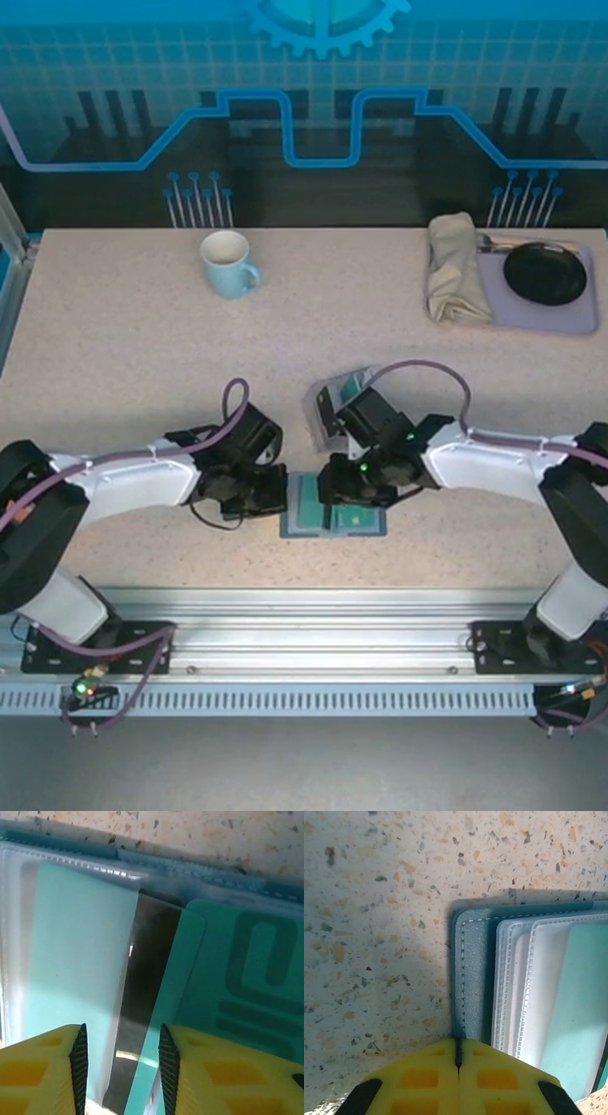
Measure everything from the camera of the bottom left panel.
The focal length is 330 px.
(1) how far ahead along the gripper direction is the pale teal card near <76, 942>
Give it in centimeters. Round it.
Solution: 3cm more.
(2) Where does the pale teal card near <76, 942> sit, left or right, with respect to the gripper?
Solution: Should be left.
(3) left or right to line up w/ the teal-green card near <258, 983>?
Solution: Confirmed: right.
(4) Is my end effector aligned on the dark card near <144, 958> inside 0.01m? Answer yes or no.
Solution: no
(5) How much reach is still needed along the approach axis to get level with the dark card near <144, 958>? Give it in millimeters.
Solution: About 14mm along the axis.
